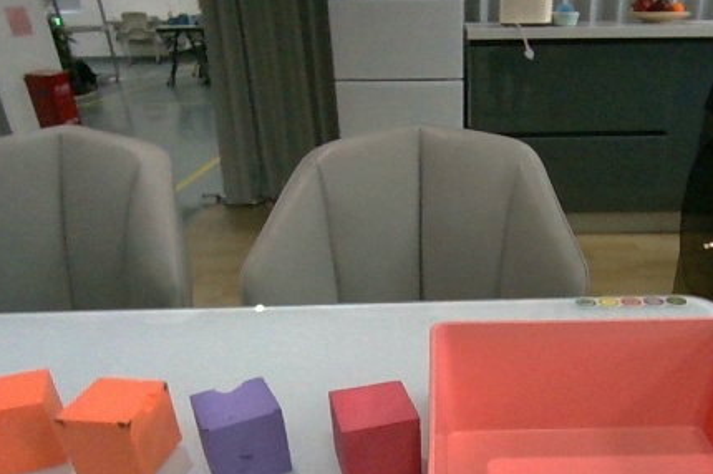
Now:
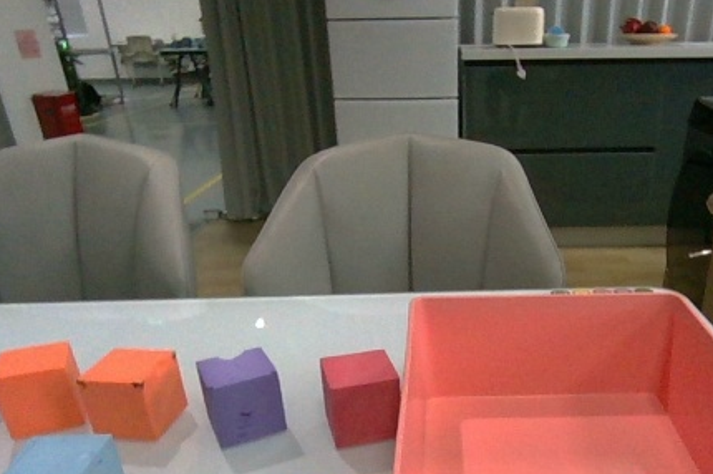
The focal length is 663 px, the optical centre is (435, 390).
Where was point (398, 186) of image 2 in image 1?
[408, 182]
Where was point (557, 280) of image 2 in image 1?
[581, 287]
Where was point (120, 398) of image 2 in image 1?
[104, 439]
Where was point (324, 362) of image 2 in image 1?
[333, 395]
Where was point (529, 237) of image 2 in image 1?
[550, 239]
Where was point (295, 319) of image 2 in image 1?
[300, 332]
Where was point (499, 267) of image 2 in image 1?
[517, 271]
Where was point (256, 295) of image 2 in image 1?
[256, 304]
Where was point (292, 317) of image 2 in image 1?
[296, 330]
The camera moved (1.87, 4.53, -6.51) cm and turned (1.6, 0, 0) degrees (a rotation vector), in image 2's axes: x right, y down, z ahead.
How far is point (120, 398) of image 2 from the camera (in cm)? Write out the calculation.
Match in image 1: (104, 439)
Lens distortion: small
Without the rotation = (104, 439) rotated by (-1.6, 0, 0) degrees = (103, 458)
Disparity in y = 458 - 398 = 60 px
Pixels from centre = 458 - 390 = 68 px
Depth = (focal length × move down - pixels from centre × move ahead) / disparity = (663 × 4.53 - 68 × (-6.51)) / 60 = (3003.39 - (-442.68)) / 60 = 3446.07 / 60 = 57.4 cm
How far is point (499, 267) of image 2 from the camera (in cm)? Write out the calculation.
Match in image 1: (517, 271)
Lens distortion: small
Without the rotation = (517, 271) rotated by (-1.6, 0, 0) degrees = (517, 290)
Disparity in y = 290 - 267 = 23 px
Pixels from centre = 290 - 390 = -100 px
Depth = (focal length × move down - pixels from centre × move ahead) / disparity = (663 × 4.53 - (-100) × (-6.51)) / 23 = (3003.39 - 651) / 23 = 2352.39 / 23 = 102.3 cm
